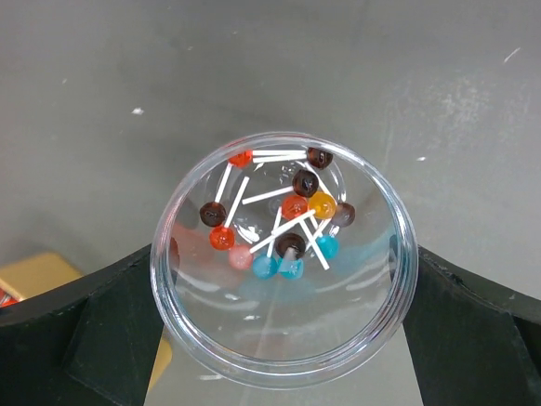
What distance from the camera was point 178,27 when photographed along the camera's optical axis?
8.75 inches

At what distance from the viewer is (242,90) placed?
0.22m

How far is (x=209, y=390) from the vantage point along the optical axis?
0.25m

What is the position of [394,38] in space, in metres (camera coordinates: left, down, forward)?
(-0.074, -0.098, 0.211)

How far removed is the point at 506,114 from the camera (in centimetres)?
21.0

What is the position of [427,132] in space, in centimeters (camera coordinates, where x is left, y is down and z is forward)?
(-9.4, -4.3, 21.5)

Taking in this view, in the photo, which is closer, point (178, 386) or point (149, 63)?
point (149, 63)

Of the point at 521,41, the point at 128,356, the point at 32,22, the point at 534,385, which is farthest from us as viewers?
the point at 32,22

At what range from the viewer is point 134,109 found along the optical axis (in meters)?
0.23

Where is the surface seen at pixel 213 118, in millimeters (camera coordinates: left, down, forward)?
(35, -53, 226)

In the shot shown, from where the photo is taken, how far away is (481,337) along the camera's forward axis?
0.08 meters

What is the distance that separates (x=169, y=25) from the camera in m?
0.22

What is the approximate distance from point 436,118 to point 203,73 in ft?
0.47

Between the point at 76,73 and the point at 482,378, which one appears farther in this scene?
the point at 76,73

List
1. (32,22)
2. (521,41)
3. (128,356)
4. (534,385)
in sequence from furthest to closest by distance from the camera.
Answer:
(32,22) → (521,41) → (128,356) → (534,385)

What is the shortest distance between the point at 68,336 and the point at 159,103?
0.586 ft

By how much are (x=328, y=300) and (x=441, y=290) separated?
12.9cm

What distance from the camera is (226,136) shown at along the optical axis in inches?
8.93

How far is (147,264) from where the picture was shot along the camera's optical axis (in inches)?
4.74

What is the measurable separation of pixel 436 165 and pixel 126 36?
20.7 centimetres

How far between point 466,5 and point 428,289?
0.18 m

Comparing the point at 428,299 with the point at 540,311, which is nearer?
the point at 540,311

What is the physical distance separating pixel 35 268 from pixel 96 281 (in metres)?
0.16
